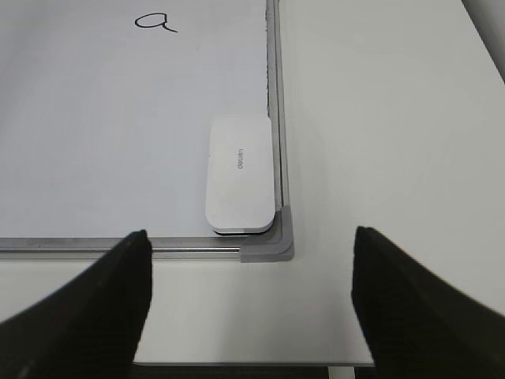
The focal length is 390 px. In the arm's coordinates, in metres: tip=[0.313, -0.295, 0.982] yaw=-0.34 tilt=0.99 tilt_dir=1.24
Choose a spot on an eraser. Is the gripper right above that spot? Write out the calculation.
Eraser: pixel (240, 174)
Where the gripper would land: (249, 353)
Gap right in the image ≈ -0.007 m
Gap up in the image ≈ 0.143 m
Image right, in the arm's axes = (cos(yaw), sin(yaw)) = (cos(-0.34), sin(-0.34)) = (0.943, -0.333)
Image up, in the arm's axes = (-sin(yaw), cos(yaw)) = (0.333, 0.943)
Move = gap right × image right + gap up × image up = -0.007 × (0.943, -0.333) + 0.143 × (0.333, 0.943) = (0.041, 0.137) m
Goal = tip + move = (0.313, -0.295) + (0.041, 0.137) = (0.354, -0.158) m
Length of the move = √(0.041² + 0.137²) = 0.143 m
Lined up (within 0.02 m)? 0.143 ≥ 0.02, so no
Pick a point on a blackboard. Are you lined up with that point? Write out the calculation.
Blackboard: pixel (271, 95)
Where the gripper would land: (249, 353)
Gap right in the image ≈ 0.028 m
Gap up in the image ≈ 0.272 m
Image right, in the arm's axes = (cos(yaw), sin(yaw)) = (cos(-0.34), sin(-0.34)) = (0.943, -0.333)
Image up, in the arm's axes = (-sin(yaw), cos(yaw)) = (0.333, 0.943)
Move = gap right × image right + gap up × image up = 0.028 × (0.943, -0.333) + 0.272 × (0.333, 0.943) = (0.117, 0.247) m
Goal = tip + move = (0.313, -0.295) + (0.117, 0.247) = (0.430, -0.048) m
Length of the move = √(0.117² + 0.247²) = 0.273 m
Lined up (within 0.02 m)? 0.273 ≥ 0.02, so no
